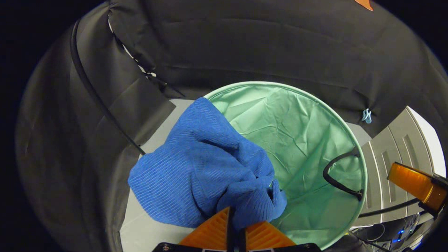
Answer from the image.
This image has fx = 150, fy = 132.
distance from the surface at (x=127, y=152) to the surface at (x=357, y=172) is roughly 94.8 cm
The camera is separated from the surface at (x=131, y=159) by 68.0 cm.
Relative to the surface at (x=140, y=150), the surface at (x=118, y=120) is further back by 18.4 cm.
Out of the surface at (x=199, y=94) and the surface at (x=357, y=172), the one further from the camera is the surface at (x=199, y=94).
The surface at (x=331, y=125) is at a depth of 28.8 cm.
The camera depth at the surface at (x=127, y=152) is 69.2 cm.
The distance separating the surface at (x=331, y=125) and the surface at (x=199, y=94) is roughly 75.8 cm.
